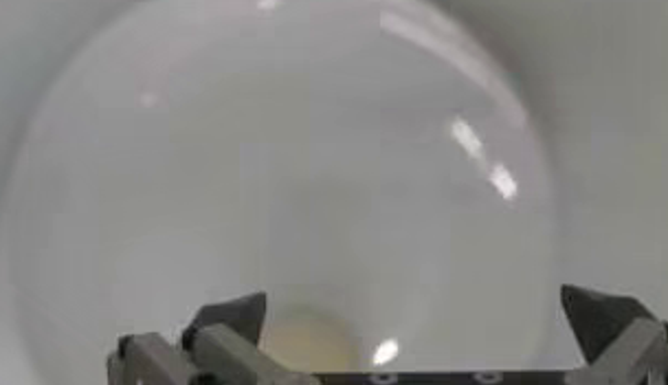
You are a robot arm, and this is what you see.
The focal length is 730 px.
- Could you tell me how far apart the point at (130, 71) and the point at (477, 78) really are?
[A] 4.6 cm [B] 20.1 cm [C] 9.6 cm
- B
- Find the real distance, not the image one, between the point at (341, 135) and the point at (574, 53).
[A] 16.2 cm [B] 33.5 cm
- A
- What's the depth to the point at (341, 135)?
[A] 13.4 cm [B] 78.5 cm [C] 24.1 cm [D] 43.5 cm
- D
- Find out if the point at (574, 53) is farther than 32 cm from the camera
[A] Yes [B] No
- A
